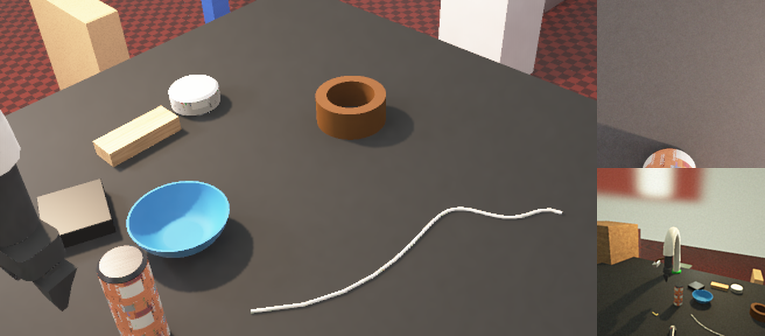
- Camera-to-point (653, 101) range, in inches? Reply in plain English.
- Maybe 9.7 inches.
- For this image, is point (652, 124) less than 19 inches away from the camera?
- yes
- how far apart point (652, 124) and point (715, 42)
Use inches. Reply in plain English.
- Roughly 3.9 inches in a straight line.
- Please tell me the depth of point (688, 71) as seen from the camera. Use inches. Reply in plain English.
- Roughly 9.4 inches.
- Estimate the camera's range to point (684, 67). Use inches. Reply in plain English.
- Close to 9.3 inches.
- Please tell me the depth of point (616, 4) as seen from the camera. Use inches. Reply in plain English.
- It's roughly 8.8 inches from the lens.
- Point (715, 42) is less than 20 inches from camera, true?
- yes
